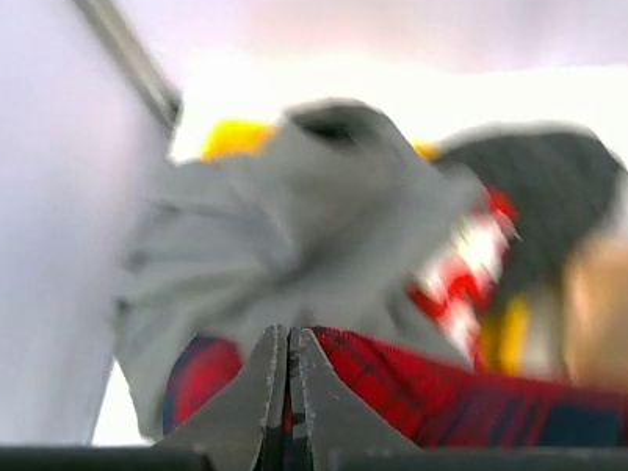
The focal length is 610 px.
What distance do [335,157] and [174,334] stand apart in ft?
0.671

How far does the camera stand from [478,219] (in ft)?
1.749

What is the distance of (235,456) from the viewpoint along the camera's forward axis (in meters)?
0.070

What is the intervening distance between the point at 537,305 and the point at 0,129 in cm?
50.5

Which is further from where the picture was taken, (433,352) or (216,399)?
(433,352)

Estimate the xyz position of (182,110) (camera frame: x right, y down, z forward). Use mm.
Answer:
(-177, -168, 823)

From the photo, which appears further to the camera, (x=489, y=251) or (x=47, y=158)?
(x=47, y=158)

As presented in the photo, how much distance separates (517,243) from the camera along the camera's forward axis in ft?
1.744

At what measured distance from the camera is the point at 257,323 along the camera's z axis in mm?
498

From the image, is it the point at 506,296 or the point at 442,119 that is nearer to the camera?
the point at 506,296

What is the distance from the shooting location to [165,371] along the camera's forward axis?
0.523 meters

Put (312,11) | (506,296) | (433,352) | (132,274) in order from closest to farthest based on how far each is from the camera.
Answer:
(433,352)
(506,296)
(132,274)
(312,11)

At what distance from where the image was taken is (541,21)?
0.638 m

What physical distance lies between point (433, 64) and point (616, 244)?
29.9 cm

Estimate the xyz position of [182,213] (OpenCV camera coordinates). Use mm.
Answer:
(-127, -21, 590)

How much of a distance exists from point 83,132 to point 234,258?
26.5 centimetres

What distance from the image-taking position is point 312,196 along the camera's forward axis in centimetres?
47.7

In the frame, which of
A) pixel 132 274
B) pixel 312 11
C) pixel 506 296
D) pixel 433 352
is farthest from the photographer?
pixel 312 11

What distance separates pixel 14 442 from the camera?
56.8 cm

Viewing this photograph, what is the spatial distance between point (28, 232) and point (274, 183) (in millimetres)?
261

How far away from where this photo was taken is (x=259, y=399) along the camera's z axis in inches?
3.66

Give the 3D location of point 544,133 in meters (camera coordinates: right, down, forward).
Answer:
(0.224, -0.099, 0.600)

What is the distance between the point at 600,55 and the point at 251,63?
398mm
